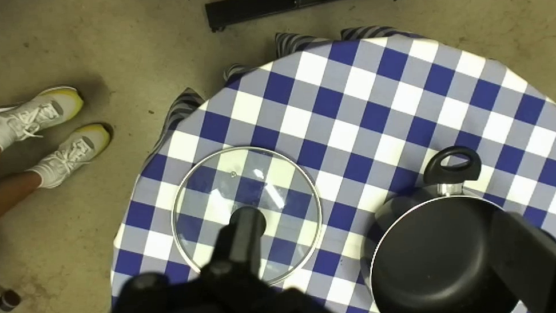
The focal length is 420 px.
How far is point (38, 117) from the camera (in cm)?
110.1
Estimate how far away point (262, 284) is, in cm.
10.8
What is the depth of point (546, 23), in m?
1.426
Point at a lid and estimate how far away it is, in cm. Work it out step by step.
Position in the image: (246, 175)
Opposite edges: (174, 200), (322, 225)
Apparent span = sqrt((322 - 174)**2 + (225 - 200)**2) = 150 px
True span ~ 24.6 cm
Distance from the camera = focal length * true span / apparent span = 420 * 24.6 / 150 = 68.9 cm
